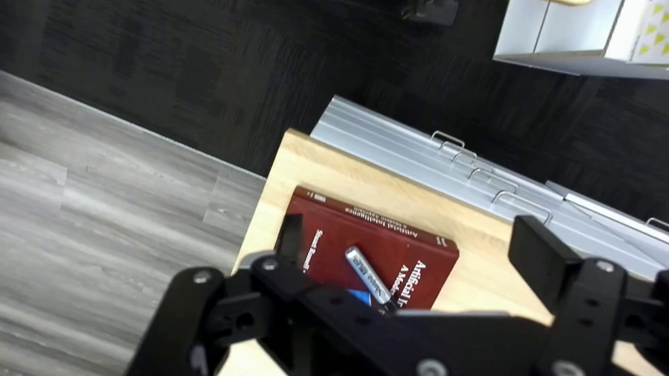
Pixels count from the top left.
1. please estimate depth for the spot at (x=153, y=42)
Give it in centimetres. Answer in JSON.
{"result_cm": 138}
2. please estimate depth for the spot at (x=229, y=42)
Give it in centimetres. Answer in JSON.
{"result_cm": 137}
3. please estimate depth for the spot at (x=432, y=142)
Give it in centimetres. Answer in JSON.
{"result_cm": 115}
